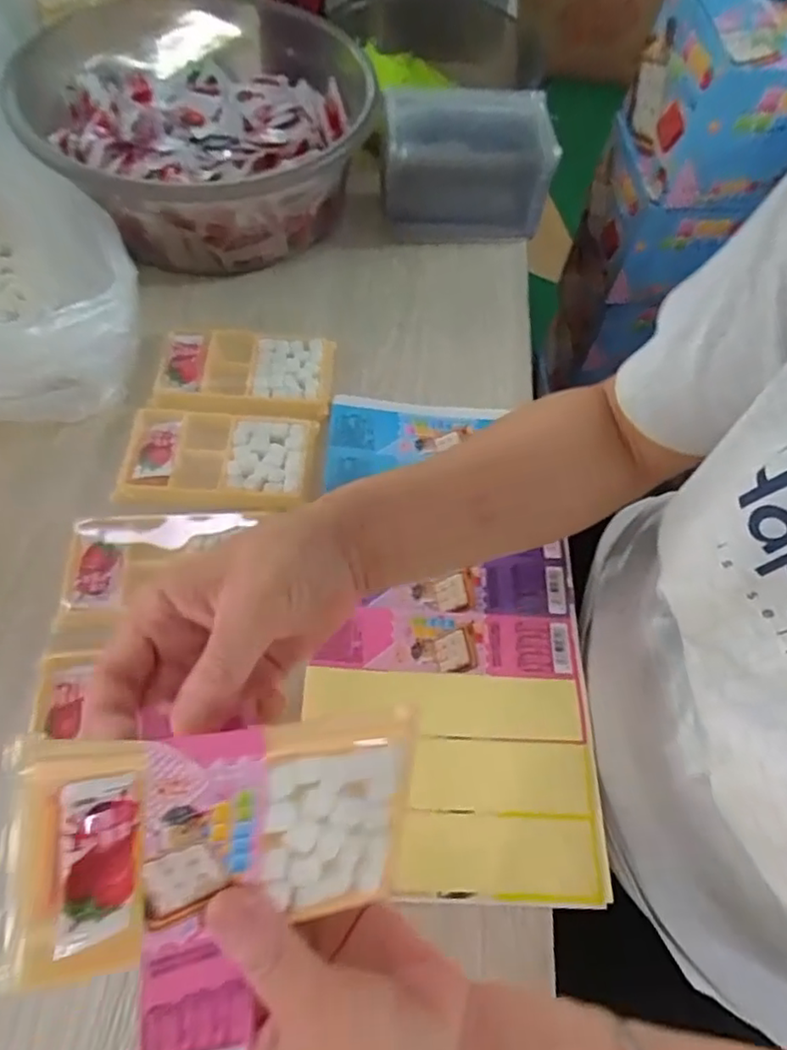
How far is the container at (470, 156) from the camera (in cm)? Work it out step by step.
Opposite edges: (381, 158), (560, 158)
Actual size ~ 15.7 cm
Size in the image = 560 - 381 = 179 px
Focal length ~ 620 px
Distance = focal length * actual size / size in the image = 620 * 15.7 / 179 = 54.4 cm
